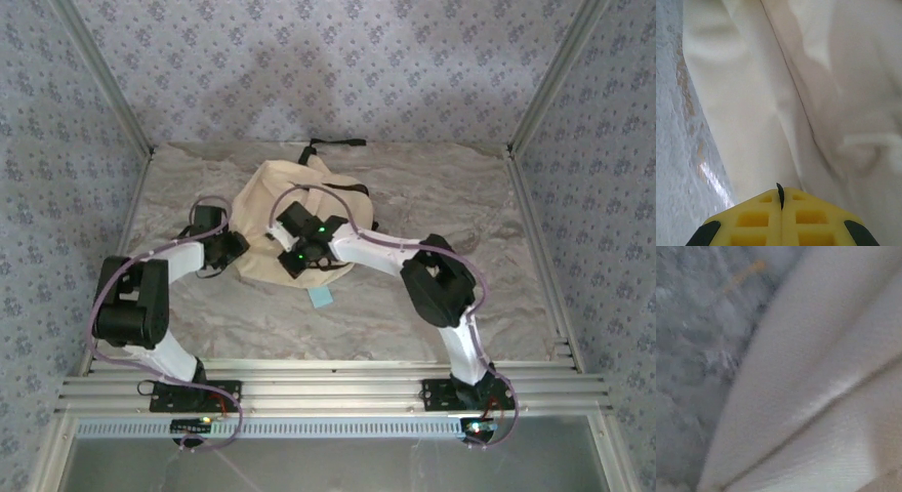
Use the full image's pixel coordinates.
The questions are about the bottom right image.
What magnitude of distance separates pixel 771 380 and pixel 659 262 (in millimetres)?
36

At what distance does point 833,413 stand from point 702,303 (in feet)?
0.13

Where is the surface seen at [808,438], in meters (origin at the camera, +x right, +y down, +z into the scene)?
(0.006, 0.013, 0.073)

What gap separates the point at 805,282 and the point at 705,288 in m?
0.02

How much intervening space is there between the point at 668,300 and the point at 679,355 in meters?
0.01

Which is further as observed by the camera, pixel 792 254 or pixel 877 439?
pixel 792 254

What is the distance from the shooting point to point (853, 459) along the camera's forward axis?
7.3 cm

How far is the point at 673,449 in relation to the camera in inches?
3.54

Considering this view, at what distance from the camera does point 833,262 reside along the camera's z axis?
0.283ft

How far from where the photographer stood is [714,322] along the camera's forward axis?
9.3 cm

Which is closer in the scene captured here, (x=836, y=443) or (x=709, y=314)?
(x=836, y=443)

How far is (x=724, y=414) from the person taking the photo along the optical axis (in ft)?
0.27

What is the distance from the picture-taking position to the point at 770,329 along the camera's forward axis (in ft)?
0.28

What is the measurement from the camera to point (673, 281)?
9.1 cm

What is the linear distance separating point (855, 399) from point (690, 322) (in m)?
0.04

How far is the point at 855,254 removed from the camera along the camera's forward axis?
0.280 ft

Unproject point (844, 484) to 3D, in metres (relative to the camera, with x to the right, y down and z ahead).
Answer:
(0.013, 0.024, 0.077)

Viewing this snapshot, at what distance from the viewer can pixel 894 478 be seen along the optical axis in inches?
3.28

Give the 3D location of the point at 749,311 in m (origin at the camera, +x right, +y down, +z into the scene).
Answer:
(-0.007, -0.013, 0.096)
